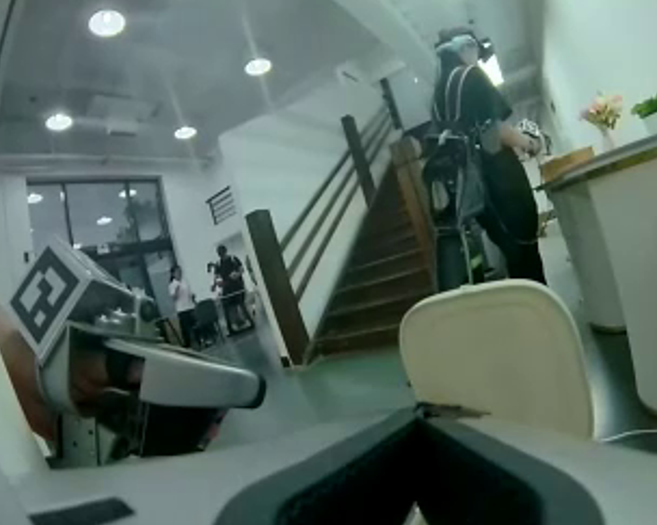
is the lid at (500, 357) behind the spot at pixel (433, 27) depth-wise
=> No
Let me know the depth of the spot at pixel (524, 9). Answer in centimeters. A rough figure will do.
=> 237 centimeters
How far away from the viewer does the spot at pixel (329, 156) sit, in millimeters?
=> 4138 millimeters
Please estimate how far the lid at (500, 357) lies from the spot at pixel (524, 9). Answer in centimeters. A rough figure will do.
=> 381 centimeters
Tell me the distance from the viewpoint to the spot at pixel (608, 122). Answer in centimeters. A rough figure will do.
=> 107 centimeters
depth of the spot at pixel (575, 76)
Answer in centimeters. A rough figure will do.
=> 177 centimeters
